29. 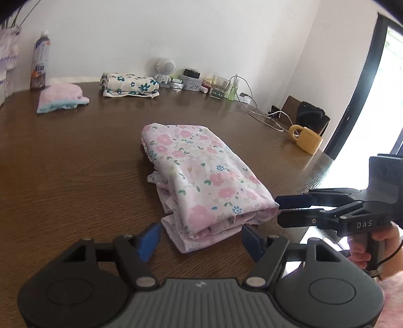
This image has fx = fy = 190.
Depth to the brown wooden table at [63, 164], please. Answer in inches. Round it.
8
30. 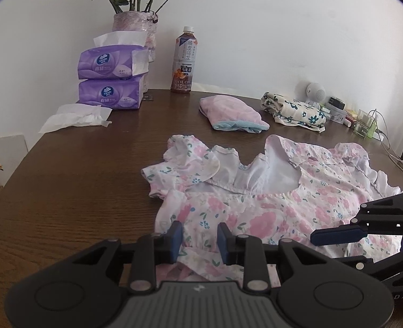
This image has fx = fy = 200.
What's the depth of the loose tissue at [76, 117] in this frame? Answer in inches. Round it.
13
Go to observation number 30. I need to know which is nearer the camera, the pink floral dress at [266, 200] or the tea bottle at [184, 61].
pink floral dress
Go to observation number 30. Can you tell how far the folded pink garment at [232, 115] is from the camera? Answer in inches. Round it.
15
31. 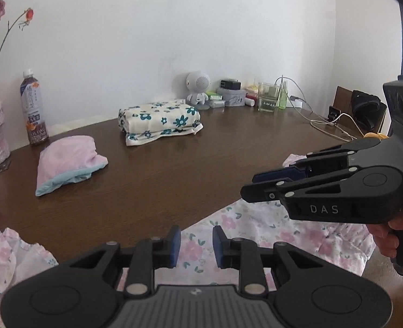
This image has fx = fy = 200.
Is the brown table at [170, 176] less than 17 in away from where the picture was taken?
yes
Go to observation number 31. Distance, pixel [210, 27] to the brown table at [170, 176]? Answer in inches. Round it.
24
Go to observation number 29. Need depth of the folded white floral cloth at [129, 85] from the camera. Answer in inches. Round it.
18
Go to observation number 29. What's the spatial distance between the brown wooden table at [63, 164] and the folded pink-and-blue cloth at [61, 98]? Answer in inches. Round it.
9
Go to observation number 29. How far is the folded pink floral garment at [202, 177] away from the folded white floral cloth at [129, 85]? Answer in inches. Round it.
17
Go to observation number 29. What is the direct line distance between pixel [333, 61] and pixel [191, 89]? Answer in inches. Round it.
55
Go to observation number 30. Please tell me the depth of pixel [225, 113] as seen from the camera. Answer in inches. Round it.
15
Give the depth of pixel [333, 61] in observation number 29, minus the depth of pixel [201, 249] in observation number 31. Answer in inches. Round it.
36
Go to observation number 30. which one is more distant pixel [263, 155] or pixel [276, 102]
pixel [276, 102]
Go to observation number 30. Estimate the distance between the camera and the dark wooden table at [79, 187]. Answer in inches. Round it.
8
